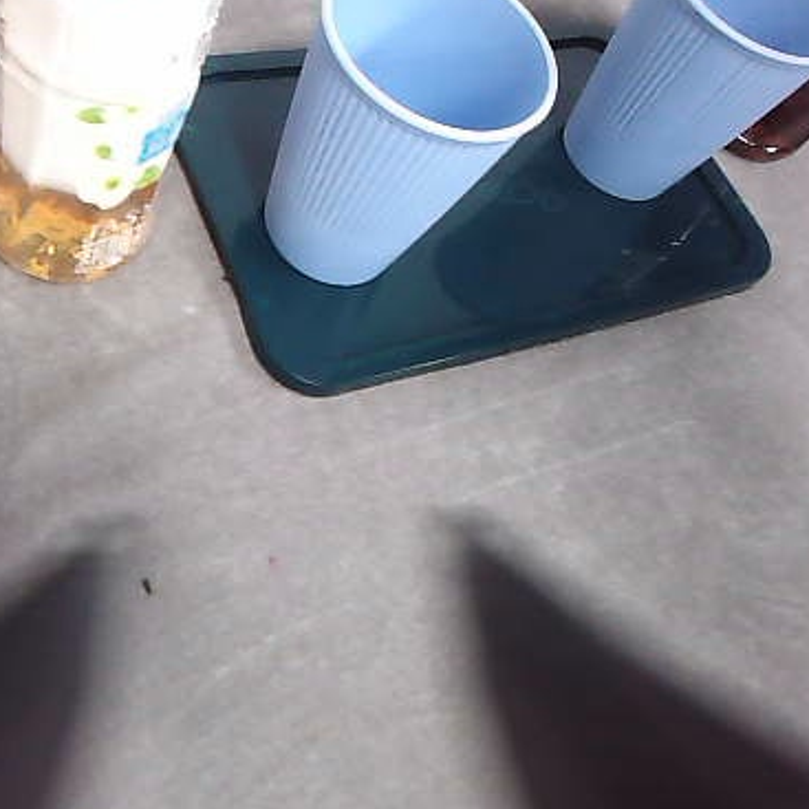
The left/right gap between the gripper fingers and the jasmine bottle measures 0.047 m to the left.
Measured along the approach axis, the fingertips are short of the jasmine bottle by 0.161 m.
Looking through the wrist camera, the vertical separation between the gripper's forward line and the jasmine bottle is 0.050 m up.
